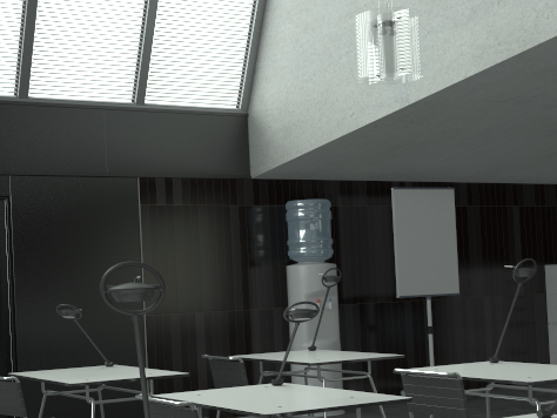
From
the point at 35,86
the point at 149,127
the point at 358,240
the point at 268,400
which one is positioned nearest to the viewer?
the point at 268,400

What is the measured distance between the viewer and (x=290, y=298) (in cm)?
864

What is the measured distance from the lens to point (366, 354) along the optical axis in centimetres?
650

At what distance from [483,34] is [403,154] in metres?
2.09

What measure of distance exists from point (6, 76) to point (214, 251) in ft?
7.21

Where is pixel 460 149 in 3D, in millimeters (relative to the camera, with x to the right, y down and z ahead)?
(1477, -481, 8833)

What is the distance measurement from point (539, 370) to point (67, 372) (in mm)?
2508

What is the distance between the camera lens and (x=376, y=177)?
948 centimetres

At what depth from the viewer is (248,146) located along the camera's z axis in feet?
29.0

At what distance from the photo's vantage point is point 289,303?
341 inches

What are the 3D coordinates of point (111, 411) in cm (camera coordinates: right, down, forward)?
(-129, 156, 790)

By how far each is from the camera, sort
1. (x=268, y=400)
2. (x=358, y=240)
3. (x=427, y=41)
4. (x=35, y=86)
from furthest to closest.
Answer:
1. (x=358, y=240)
2. (x=35, y=86)
3. (x=427, y=41)
4. (x=268, y=400)

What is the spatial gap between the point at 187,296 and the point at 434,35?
283 cm

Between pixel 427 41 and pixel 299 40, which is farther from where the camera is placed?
pixel 299 40

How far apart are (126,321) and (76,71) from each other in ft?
6.45

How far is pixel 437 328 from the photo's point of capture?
9.88 metres

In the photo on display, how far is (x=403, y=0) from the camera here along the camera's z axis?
7.36 metres

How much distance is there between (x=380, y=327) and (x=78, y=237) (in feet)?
10.00

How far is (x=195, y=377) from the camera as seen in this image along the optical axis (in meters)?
8.34

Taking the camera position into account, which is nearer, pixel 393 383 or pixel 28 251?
pixel 28 251

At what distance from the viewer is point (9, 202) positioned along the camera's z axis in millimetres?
7576

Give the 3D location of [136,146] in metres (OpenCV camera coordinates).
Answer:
(-1.12, -0.50, 8.21)
